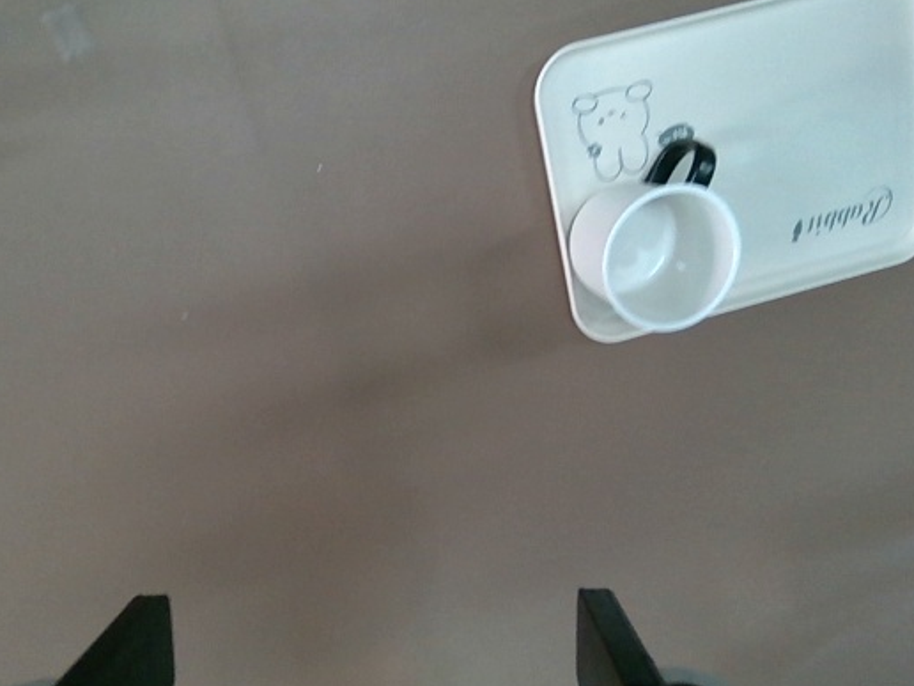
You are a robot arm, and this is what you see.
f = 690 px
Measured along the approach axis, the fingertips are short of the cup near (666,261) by 0.377 meters.
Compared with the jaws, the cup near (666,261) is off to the right.
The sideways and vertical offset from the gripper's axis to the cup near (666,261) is 0.199 meters to the right and 0.097 meters up.
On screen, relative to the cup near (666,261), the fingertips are lower.
